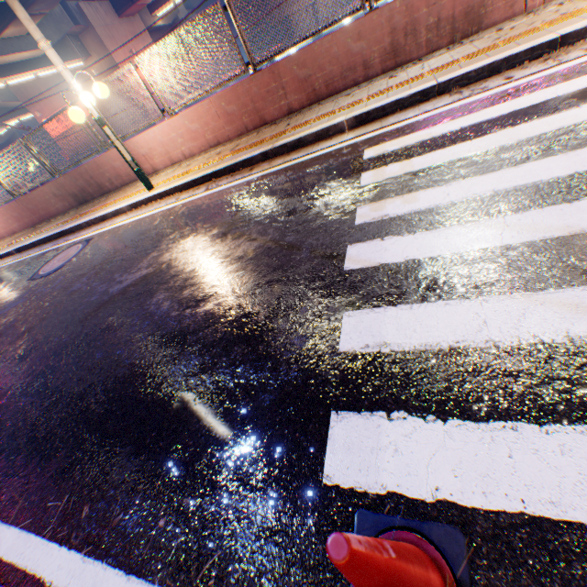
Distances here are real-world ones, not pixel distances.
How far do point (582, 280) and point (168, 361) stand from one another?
283 centimetres

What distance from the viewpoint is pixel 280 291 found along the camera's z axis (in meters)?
2.56

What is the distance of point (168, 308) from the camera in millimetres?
3125

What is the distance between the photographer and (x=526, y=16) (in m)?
4.82

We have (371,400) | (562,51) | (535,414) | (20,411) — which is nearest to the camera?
(535,414)

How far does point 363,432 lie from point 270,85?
23.7 feet

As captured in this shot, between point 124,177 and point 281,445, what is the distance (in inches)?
390

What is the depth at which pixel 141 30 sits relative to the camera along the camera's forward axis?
2661cm

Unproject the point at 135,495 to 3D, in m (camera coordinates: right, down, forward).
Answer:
(-0.92, 1.18, 1.71)

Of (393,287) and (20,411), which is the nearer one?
(393,287)

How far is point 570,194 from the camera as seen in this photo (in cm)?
202

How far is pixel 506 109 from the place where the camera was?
3.28m

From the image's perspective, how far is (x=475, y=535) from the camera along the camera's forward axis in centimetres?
106

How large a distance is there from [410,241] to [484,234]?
0.50m

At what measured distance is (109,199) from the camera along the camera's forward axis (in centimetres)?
885

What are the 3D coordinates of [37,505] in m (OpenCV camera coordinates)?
(-1.70, 1.41, 1.94)

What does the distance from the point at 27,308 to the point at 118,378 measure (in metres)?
4.01

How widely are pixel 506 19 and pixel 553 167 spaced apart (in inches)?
189

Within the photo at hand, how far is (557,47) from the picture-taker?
3.72 meters

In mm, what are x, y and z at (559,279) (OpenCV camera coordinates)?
(1468, -78, 1617)

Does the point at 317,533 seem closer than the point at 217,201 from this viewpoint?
Yes

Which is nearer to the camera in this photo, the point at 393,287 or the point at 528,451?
the point at 528,451

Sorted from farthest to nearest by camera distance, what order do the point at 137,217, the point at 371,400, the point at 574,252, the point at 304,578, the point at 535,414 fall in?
1. the point at 137,217
2. the point at 574,252
3. the point at 371,400
4. the point at 535,414
5. the point at 304,578
